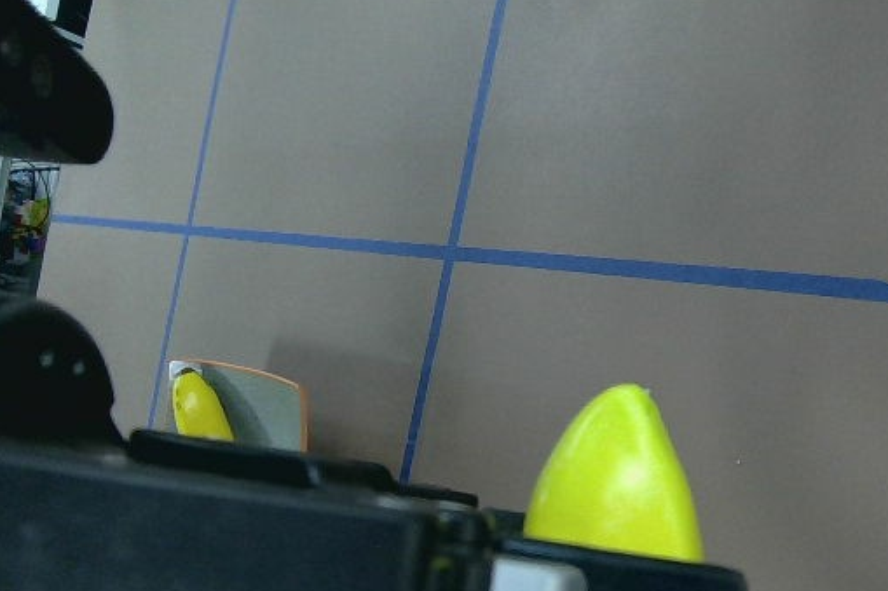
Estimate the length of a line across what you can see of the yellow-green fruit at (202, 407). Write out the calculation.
Real size ≈ 3.6 cm
Endpoints: (175, 419), (219, 401)
Size in pixels = √((219 − 175)² + (419 − 401)²) = 48 px
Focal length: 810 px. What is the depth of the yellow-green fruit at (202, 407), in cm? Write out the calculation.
Depth = focal length × real size / size in pixels = 810 × 3.6 / 48 = 60.8 cm
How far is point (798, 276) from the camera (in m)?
0.404
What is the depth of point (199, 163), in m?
0.822
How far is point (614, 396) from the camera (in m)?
0.153
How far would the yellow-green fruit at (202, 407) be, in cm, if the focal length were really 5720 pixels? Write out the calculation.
Depth = focal length × real size / size in pixels = 5720 × 3.6 / 48 = 429.0 cm
